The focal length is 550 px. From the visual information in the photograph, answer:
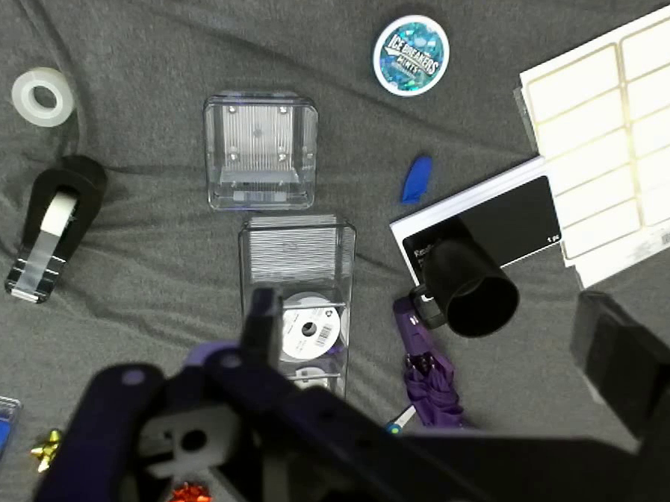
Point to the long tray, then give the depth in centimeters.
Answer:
(294,256), 67.0 centimeters

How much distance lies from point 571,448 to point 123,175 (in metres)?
0.58

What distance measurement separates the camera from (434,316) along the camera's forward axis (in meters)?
0.72

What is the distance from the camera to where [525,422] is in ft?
2.96

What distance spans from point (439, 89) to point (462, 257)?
7.42 inches

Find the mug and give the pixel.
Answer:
(468, 276)

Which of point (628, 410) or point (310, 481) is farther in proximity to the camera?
point (628, 410)

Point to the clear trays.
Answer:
(260, 153)

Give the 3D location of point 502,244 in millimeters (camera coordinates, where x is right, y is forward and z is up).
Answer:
(215, 705, 9)

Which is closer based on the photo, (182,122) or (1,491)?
(182,122)

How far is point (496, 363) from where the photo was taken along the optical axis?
824mm

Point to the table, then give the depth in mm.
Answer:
(166, 48), 537 mm

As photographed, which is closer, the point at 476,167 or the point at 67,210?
the point at 67,210

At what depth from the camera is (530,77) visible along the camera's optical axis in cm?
60.8

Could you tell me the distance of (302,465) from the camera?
0.296 ft

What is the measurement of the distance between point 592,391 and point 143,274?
2.346ft

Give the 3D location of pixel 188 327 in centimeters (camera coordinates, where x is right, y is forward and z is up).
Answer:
(-18.9, 70.6, -9.8)

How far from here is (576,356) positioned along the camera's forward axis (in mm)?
162

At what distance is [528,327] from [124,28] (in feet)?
2.10

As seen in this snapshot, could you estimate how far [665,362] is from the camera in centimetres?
12.5

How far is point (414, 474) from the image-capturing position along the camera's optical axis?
0.248 ft

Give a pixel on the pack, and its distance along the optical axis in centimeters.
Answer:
(509, 212), 68.2 centimeters
